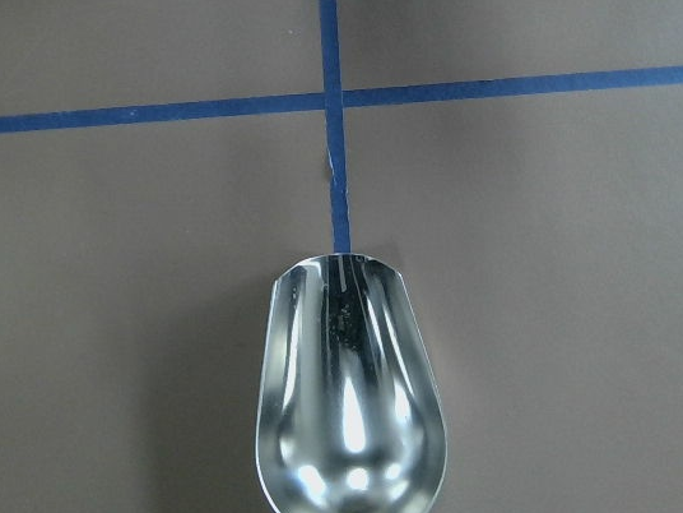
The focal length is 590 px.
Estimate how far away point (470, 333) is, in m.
0.339
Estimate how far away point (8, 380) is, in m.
0.347
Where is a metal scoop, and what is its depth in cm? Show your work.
Position in the image: (351, 433)
Endpoints: (260, 396), (437, 396)
Size in the image = 437 − 260 = 177 px
Physical size ≈ 9.5 cm
Distance = focal length × physical size ÷ size in the image = 590 × 9.5 ÷ 177 = 31.7 cm
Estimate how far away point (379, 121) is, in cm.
34.2
